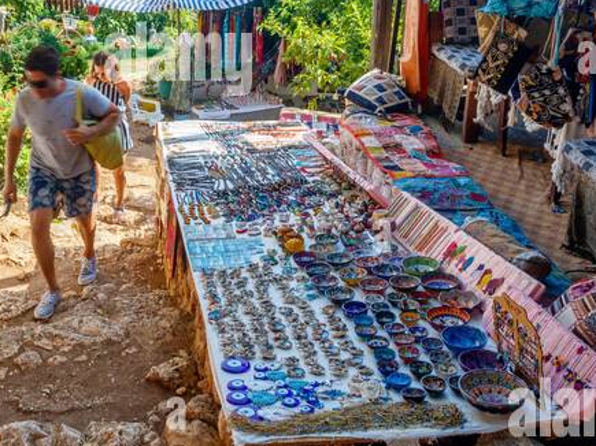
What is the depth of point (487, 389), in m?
3.566
